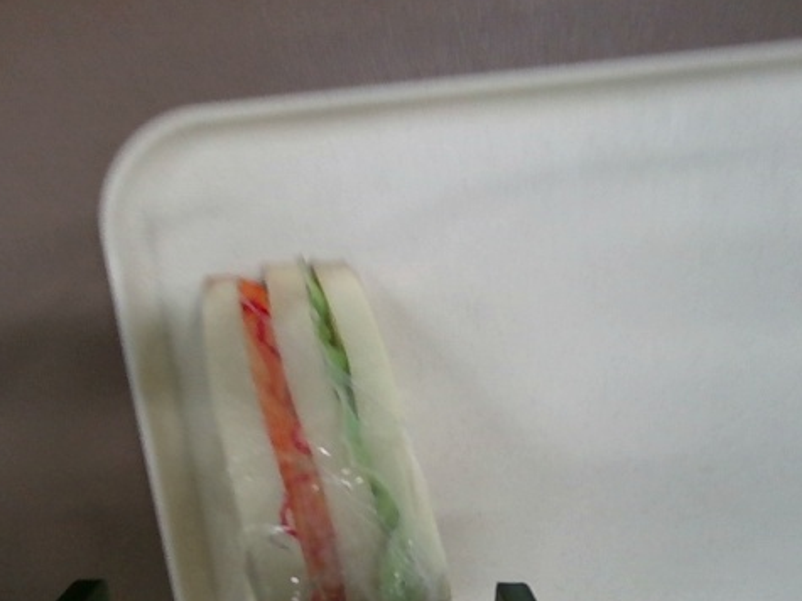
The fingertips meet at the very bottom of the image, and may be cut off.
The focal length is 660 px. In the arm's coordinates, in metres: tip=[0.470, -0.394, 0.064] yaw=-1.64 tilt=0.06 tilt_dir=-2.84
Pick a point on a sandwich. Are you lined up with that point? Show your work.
Sandwich: pixel (326, 559)
Where the gripper would land: (307, 591)
Error right in the image ≈ 0.005 m
Error up in the image ≈ 0.015 m
Image right, in the arm's axes = (cos(yaw), sin(yaw)) = (cos(-1.64), sin(-1.64)) = (-0.069, -0.998)
Image up, in the arm's axes = (-sin(yaw), cos(yaw)) = (0.998, -0.069)
Move = error right · image right + error up · image up = 0.005 · (-0.069, -0.998) + 0.015 · (0.998, -0.069) = (0.015, -0.006) m
New position = tip + move = (0.470, -0.394) + (0.015, -0.006) = (0.485, -0.400) m
Distance to move = √(0.015² + (-0.006)²) = 0.016 m
Lined up (within 0.02 m)? 0.016 < 0.02, so yes
